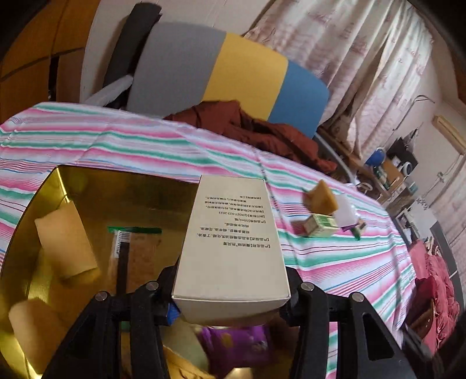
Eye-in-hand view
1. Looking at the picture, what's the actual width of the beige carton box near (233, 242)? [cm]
Roughly 5.0 cm.
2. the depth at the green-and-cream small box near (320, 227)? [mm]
Approximately 265 mm.
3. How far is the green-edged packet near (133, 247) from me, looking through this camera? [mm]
Around 152 mm.
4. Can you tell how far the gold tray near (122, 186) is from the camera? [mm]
About 181 mm.
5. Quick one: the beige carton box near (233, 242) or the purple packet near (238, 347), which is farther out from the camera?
The purple packet is further.
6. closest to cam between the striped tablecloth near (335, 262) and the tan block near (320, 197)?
The striped tablecloth is in front.
